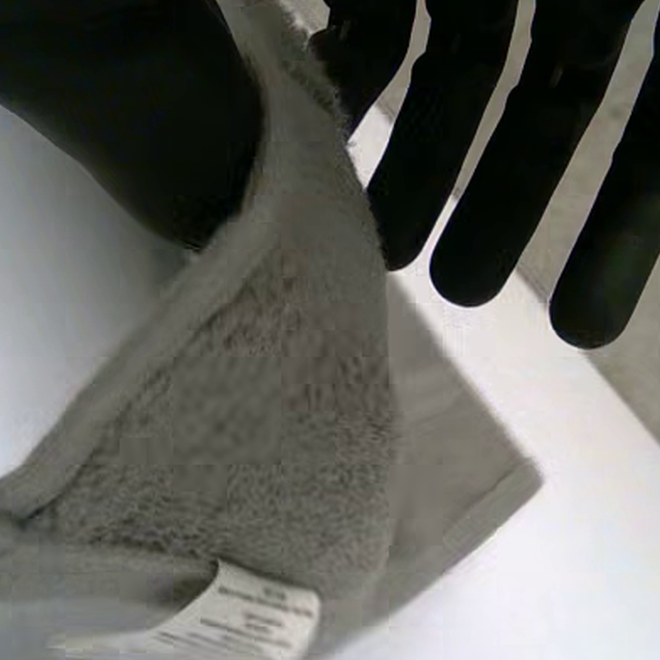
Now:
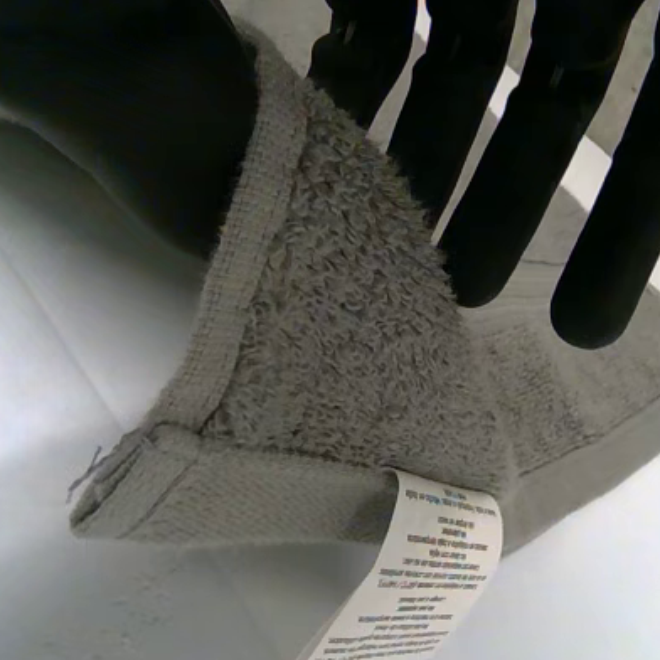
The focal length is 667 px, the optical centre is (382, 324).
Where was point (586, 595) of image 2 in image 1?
out of view
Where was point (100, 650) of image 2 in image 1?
out of view
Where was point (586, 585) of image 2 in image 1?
out of view
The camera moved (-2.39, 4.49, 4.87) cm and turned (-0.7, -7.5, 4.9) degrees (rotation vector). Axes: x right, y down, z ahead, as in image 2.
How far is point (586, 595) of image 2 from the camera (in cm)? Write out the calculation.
Match in image 1: out of view, so can't triangulate
Depth ≈ 21.1 cm
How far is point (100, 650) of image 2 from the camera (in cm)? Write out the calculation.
Match in image 1: out of view, so can't triangulate
Depth ≈ 13.1 cm
